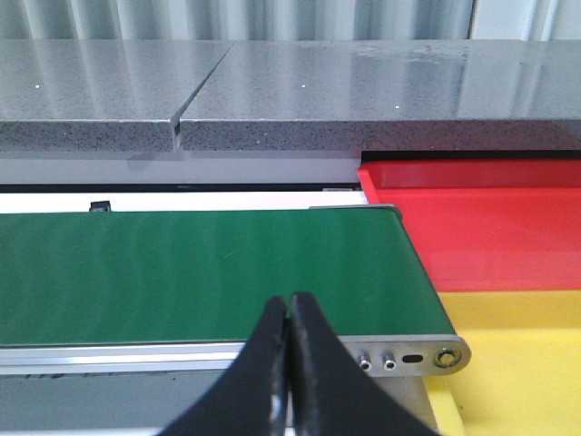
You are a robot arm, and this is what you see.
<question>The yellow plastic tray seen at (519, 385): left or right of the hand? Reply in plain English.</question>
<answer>Aligning the TCP with the yellow plastic tray seen at (519, 385) requires a shift to the right.</answer>
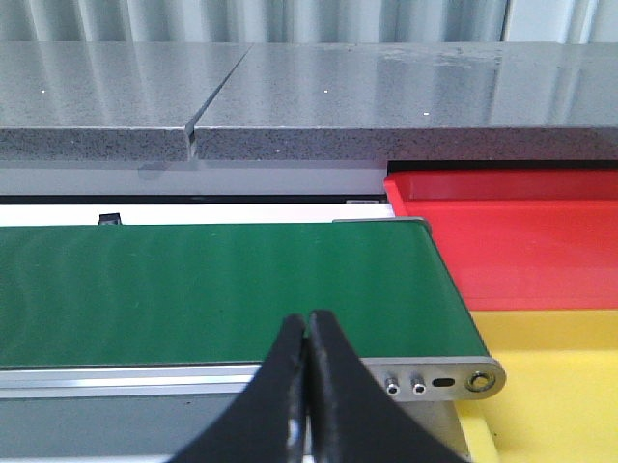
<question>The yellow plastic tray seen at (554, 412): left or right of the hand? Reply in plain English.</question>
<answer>Aligning the TCP with the yellow plastic tray seen at (554, 412) requires a shift to the right.</answer>
